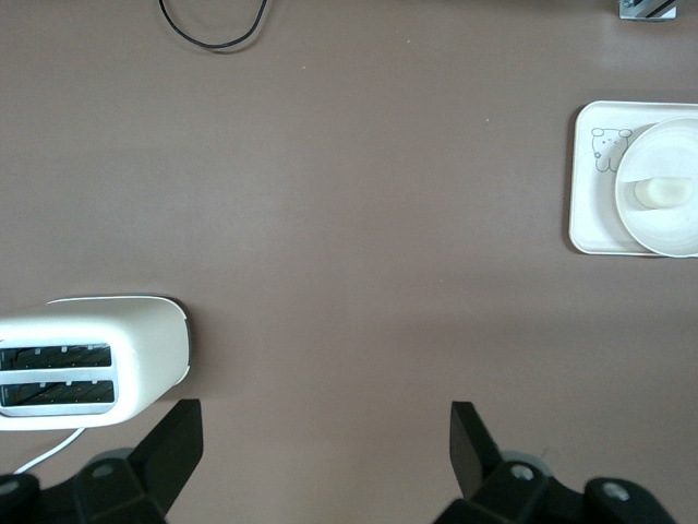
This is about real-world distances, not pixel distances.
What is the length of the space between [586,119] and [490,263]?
0.822 feet

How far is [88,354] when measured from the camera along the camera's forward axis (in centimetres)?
53.3

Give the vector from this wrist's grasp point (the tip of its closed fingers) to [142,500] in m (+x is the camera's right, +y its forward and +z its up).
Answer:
(-0.035, -0.074, 0.012)

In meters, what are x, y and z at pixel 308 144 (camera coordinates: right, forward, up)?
(-0.064, 0.612, 0.177)

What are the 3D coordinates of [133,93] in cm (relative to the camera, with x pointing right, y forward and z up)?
(-31.4, 60.2, 24.9)

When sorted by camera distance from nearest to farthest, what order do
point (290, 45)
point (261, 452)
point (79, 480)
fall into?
point (79, 480), point (290, 45), point (261, 452)

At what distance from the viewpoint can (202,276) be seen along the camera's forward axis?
62.3cm

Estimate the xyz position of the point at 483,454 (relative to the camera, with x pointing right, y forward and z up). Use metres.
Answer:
(0.036, 0.116, -0.052)

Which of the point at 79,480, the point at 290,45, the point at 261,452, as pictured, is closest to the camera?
the point at 79,480

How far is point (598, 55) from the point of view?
609mm

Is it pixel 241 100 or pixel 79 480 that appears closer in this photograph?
pixel 79 480

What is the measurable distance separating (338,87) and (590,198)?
40.3cm

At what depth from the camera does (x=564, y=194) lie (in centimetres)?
62.3

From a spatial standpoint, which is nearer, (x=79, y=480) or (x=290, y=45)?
(x=79, y=480)

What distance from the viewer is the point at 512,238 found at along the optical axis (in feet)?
2.055

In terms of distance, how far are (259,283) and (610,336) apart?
53.7 centimetres

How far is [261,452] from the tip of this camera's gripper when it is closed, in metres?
0.544

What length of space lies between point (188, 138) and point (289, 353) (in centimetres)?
34.7

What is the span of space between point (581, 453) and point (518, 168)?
45.0 centimetres

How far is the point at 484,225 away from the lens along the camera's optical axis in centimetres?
62.4

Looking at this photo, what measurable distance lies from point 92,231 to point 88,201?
4.5cm

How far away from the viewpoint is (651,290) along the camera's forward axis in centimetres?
63.5

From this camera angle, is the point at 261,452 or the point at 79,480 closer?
the point at 79,480

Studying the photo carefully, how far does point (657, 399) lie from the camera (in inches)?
25.46

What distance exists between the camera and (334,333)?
2.075 ft

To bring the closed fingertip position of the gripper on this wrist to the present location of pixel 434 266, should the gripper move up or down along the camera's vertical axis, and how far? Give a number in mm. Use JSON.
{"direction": "up", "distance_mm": 62}

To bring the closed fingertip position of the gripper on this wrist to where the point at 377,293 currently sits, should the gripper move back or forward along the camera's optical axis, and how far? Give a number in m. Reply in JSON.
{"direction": "forward", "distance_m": 0.465}
